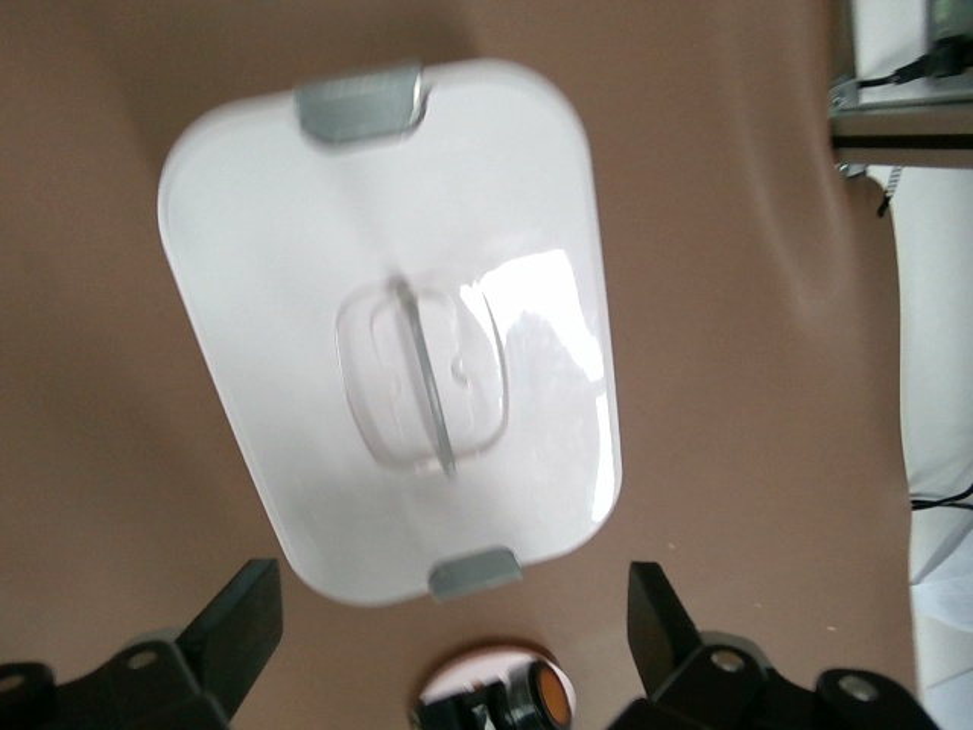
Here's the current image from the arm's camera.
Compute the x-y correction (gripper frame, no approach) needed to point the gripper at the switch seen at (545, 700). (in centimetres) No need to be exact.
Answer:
right 4 centimetres, then down 12 centimetres
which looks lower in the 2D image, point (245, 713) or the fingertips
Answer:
point (245, 713)
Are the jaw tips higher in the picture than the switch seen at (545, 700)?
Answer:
yes
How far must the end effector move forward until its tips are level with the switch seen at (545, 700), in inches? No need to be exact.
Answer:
around 5 inches
